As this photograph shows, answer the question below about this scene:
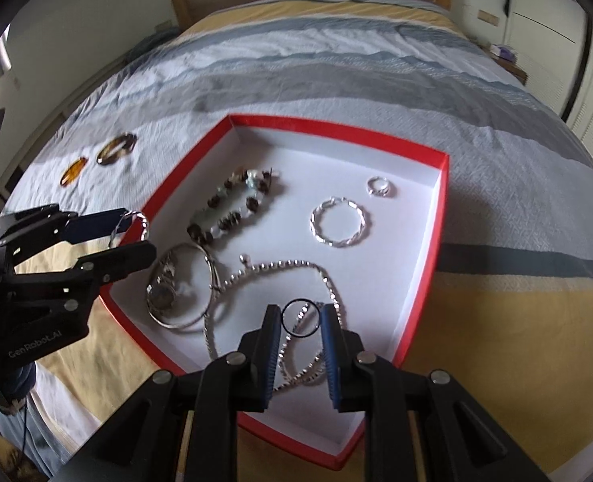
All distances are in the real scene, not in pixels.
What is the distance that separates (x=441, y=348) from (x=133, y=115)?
1.933 ft

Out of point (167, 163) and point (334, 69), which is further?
point (334, 69)

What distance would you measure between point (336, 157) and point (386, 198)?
58 millimetres

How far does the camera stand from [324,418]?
114 millimetres

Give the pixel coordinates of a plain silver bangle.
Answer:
(181, 286)

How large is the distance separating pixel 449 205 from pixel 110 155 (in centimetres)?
45.8

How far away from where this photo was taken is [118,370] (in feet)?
0.42

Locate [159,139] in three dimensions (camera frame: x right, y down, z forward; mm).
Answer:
(-189, -140, 279)

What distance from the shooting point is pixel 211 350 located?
0.14m

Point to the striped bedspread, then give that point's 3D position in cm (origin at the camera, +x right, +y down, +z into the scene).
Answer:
(345, 78), at (7.0, -23.9, 29.9)

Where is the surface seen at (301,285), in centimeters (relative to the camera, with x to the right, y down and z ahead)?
(0.3, 2.9, 15.8)

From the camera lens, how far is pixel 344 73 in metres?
0.31

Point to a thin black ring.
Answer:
(301,317)

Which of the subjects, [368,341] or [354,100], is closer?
[368,341]

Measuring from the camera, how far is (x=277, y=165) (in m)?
0.21

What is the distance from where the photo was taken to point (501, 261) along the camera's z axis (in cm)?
13.6

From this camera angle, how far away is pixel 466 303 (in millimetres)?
130

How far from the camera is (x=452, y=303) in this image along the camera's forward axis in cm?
13.2

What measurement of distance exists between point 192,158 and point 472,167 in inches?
10.34

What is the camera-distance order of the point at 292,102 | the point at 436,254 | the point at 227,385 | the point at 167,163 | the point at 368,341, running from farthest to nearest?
the point at 292,102, the point at 167,163, the point at 368,341, the point at 436,254, the point at 227,385

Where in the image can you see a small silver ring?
(380, 186)
